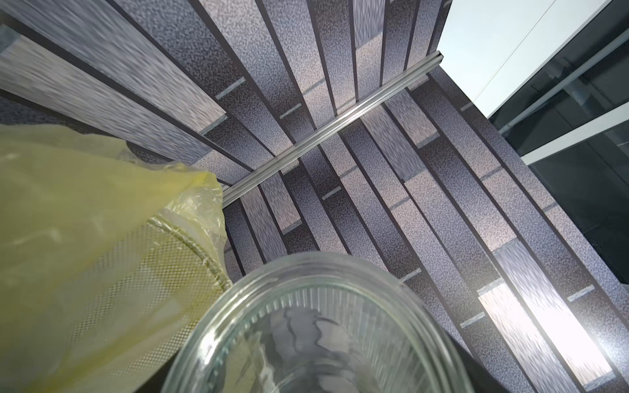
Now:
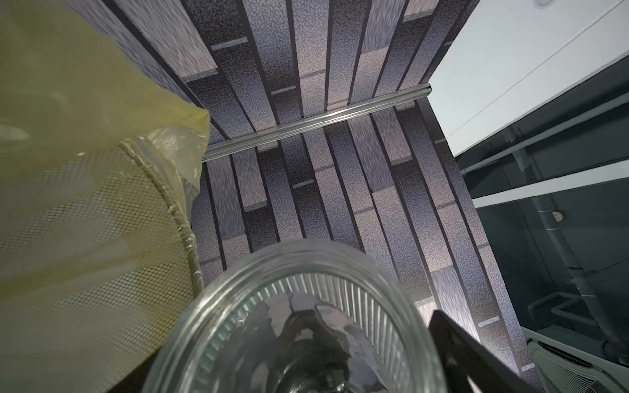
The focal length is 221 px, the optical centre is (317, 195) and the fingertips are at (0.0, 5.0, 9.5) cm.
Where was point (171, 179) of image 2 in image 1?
[199, 235]
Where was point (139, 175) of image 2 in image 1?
[171, 240]
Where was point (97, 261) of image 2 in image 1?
[157, 322]
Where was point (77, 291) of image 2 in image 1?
[148, 351]
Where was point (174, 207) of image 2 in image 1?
[207, 259]
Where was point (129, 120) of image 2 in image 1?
[127, 215]
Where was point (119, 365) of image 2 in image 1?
out of view
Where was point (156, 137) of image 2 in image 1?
[174, 205]
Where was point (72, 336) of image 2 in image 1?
out of view
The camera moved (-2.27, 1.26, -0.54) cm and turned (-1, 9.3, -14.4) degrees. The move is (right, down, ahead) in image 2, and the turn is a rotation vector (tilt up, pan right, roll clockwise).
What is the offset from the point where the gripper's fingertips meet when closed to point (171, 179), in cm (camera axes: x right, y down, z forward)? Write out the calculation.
In image 1: (199, 235)
Lens distortion: small
With the camera's turn undone = (199, 235) rotated by (1, -9.3, 14.4) degrees = (142, 197)
Parallax in x = 142 - 171 = -29 px
Pixels from centre = 142 - 317 = -175 px
Depth = (focal length × move right - pixels from centre × move ahead) / parallax = (221 × (-2.27) - (-175) × (-0.54)) / (-29) = (-501.67 - 94.5) / (-29) = -596.17 / (-29) = 20.6 cm
Right of the camera ≈ -13.7 cm
Down from the camera ≈ -1.3 cm
Offset = (right, down, depth) - fingertips = (-13.7, -1.3, 20.6) - (0.0, 5.0, 9.5) = (-13.7, -6.3, 11.1) cm
If I closed now, would that point be between the fingertips? no
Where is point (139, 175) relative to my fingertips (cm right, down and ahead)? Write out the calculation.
In image 1: (171, 240)
Lens distortion: small
With the camera's turn undone = (171, 240) rotated by (1, -9.3, 14.4) degrees = (106, 194)
Parallax in x = 106 - 139 = -33 px
Pixels from centre = 106 - 317 = -211 px
Depth = (focal length × move right - pixels from centre × move ahead) / parallax = (221 × (-2.27) - (-211) × (-0.54)) / (-33) = (-501.67 - 113.94) / (-33) = -615.61 / (-33) = 18.7 cm
Right of the camera = (x - centre x) × depth / focal length = (139 - 317) × 18.7 / 221 = -15.1 cm
Down from the camera = (y - centre y) × depth / focal length = (175 - 195) × 18.7 / 221 = -1.7 cm
Offset = (right, down, depth) - fingertips = (-15.1, -1.7, 18.7) - (0.0, 5.0, 9.5) = (-15.1, -6.7, 9.2) cm
If I closed now, would that point be between the fingertips? no
